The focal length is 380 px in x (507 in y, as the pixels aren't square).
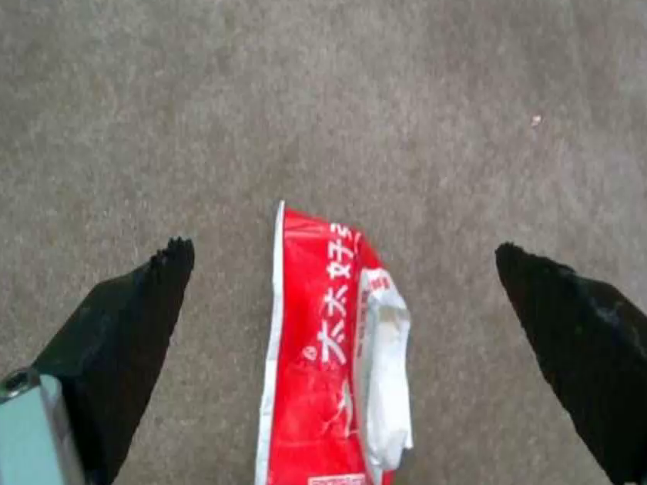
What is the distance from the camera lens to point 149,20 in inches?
13.10

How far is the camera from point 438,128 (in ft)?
1.210

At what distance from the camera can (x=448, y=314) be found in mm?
311

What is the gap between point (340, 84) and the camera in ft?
1.174

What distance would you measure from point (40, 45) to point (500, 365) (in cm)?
42.4

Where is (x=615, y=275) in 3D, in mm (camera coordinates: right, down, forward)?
(281, 24, 363)

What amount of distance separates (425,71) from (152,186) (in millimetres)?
275

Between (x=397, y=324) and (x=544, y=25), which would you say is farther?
(x=544, y=25)

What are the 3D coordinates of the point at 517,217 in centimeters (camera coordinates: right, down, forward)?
(18.4, -1.8, 35.8)

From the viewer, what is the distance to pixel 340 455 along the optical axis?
0.829ft

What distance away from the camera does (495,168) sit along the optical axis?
37.0cm

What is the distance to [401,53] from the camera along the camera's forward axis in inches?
15.26

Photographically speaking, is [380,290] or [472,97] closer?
[380,290]

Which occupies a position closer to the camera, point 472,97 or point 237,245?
point 237,245

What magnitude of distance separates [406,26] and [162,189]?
0.911 ft

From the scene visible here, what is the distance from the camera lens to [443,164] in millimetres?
357

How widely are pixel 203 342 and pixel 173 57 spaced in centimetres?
19.1

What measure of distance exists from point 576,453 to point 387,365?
0.171 m

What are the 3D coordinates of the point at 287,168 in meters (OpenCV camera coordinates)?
(-0.030, -0.047, 0.318)

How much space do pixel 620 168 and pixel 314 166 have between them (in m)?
0.340

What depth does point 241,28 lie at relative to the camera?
1.157 ft
